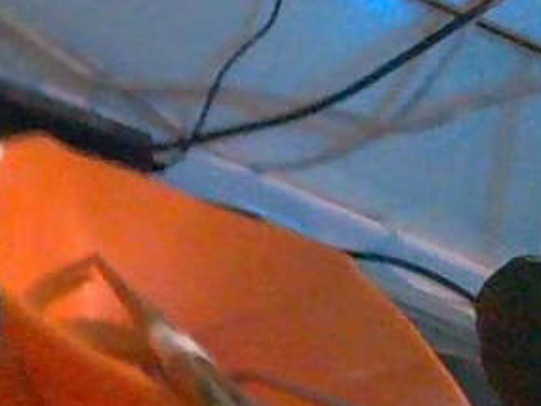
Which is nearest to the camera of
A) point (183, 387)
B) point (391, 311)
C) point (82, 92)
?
point (183, 387)

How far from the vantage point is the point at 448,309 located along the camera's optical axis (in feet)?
1.979

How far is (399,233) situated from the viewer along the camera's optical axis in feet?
2.023

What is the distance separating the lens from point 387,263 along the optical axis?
612 millimetres

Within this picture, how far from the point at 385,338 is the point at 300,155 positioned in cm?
29.9

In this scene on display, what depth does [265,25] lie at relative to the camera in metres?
0.556

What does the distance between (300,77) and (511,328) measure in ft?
1.569

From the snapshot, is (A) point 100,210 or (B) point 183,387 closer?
(B) point 183,387

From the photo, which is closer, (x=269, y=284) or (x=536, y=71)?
(x=269, y=284)

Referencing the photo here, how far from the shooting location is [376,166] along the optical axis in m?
0.598

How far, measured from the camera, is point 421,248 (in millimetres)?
617

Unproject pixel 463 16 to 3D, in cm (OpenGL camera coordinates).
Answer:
(12.3, 12.0, -52.7)

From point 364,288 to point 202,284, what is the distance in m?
0.069

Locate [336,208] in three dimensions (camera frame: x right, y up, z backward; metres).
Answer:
(0.048, -0.006, -0.607)

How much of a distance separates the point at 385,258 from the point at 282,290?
283mm

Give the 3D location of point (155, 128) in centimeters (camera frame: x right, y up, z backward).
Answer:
(-8.7, 5.4, -57.3)

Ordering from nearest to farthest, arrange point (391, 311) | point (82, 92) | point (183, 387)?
point (183, 387) → point (391, 311) → point (82, 92)

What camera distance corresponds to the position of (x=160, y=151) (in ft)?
1.839

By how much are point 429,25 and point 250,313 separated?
12.13 inches

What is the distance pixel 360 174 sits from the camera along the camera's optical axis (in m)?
0.600

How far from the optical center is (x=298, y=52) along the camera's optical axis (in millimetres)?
561

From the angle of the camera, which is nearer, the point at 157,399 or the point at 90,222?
the point at 157,399

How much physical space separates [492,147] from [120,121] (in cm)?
27.3
